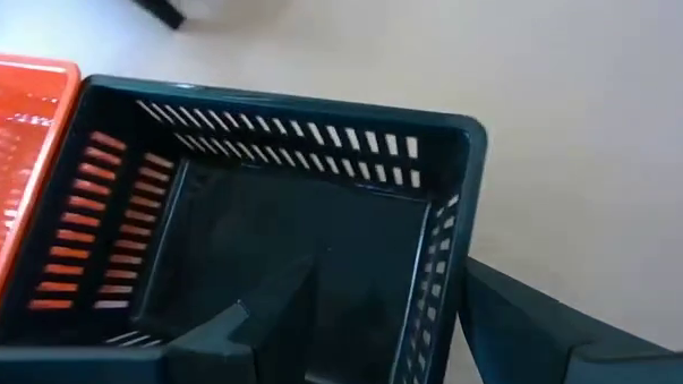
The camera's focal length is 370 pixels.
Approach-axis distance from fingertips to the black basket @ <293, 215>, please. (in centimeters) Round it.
6 cm

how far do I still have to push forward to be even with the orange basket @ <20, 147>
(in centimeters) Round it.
12 cm

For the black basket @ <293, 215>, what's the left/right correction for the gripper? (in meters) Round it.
0.04 m left

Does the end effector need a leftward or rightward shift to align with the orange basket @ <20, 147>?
left

